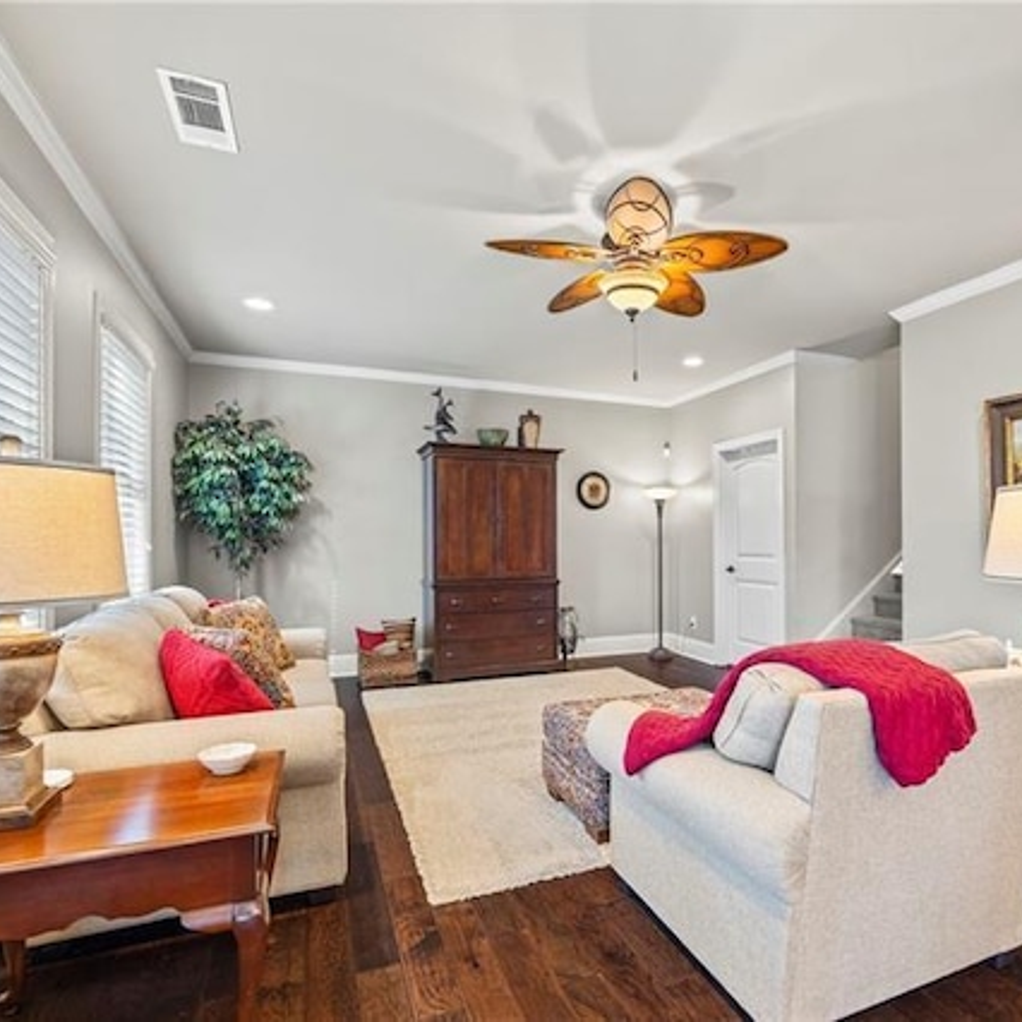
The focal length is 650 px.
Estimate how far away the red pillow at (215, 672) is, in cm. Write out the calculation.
Endpoints: (169, 702), (272, 702)
Physical span ≈ 32.9 cm
Apparent span = 272 - 169 = 103 px
Depth = focal length · physical span / apparent span = 650 · 32.9 / 103 = 207.6 cm
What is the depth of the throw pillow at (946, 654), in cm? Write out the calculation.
Endpoints: (910, 653), (1003, 642)
Physical span ≈ 27.2 cm
Apparent span = √((1003 - 910)² + (653 - 642)²) = 94 px
Depth = focal length · physical span / apparent span = 650 · 27.2 / 94 = 188.1 cm
